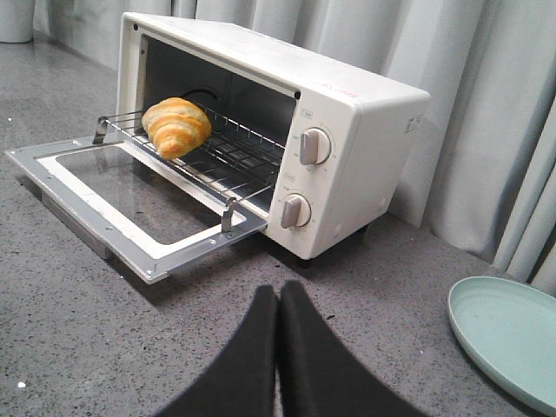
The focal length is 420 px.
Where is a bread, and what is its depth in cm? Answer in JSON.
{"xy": [176, 126], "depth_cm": 50.5}
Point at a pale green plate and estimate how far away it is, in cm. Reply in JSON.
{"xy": [502, 319], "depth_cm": 49.9}
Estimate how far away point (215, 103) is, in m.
0.715
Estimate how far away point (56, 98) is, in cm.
80.0
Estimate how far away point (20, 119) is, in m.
0.681
